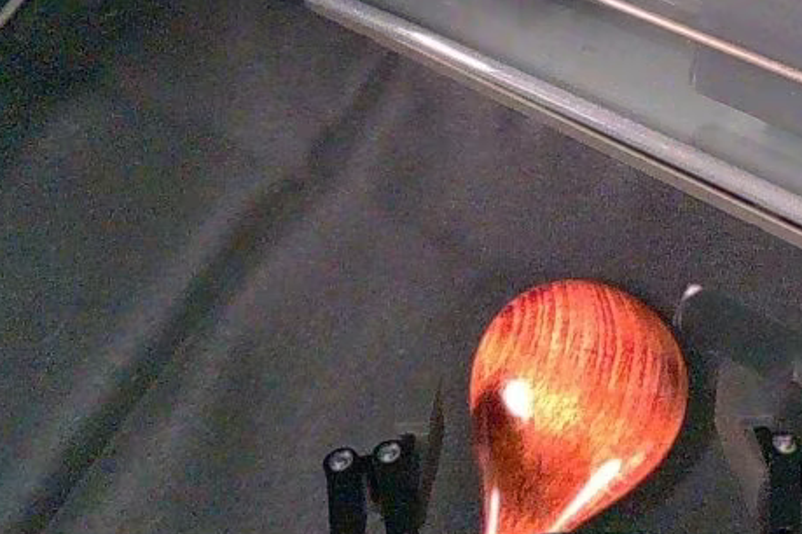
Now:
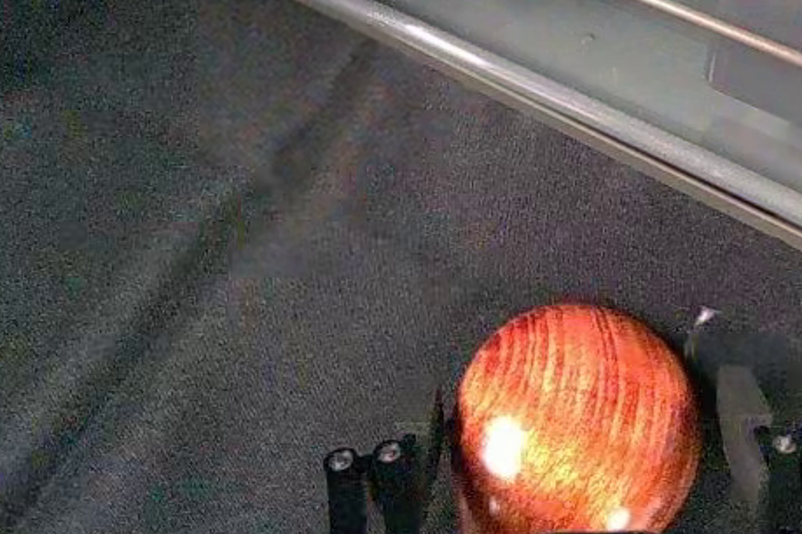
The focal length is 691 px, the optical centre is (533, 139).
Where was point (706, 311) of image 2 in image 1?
[692, 287]
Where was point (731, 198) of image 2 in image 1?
[713, 188]
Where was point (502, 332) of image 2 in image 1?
[514, 303]
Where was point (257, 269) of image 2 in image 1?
[294, 253]
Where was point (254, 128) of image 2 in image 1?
[288, 129]
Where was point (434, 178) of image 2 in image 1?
[451, 173]
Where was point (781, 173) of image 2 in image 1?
[756, 167]
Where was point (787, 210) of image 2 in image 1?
[761, 197]
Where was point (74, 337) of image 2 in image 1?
[128, 314]
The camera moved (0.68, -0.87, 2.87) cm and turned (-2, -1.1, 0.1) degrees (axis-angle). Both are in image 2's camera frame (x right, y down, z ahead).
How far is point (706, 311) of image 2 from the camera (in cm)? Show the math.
Match in image 1: (692, 287)
Lens distortion: small
Without the rotation = (692, 287) rotated by (2, 1.1, -0.1) degrees = (705, 262)
Parallax in y = 262 - 311 = -49 px
Pixels from centre = 262 - 139 = 123 px
Depth = (focal length * move down - pixels from centre * move ahead) / parallax = (691 * (-0.87) - 123 * 2.87) / (-49) = (-601.17 - 353.01) / (-49) = -954.18 / (-49) = 19.5 cm
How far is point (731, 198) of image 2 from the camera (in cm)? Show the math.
Match in image 1: (713, 188)
Lens distortion: small
Without the rotation = (713, 188) rotated by (2, 1.1, -0.1) degrees = (727, 164)
Parallax in y = 164 - 198 = -34 px
Pixels from centre = 164 - 139 = 25 px
Depth = (focal length * move down - pixels from centre * move ahead) / parallax = (691 * (-0.87) - 25 * 2.87) / (-34) = (-601.17 - 71.75) / (-34) = -672.92 / (-34) = 19.8 cm
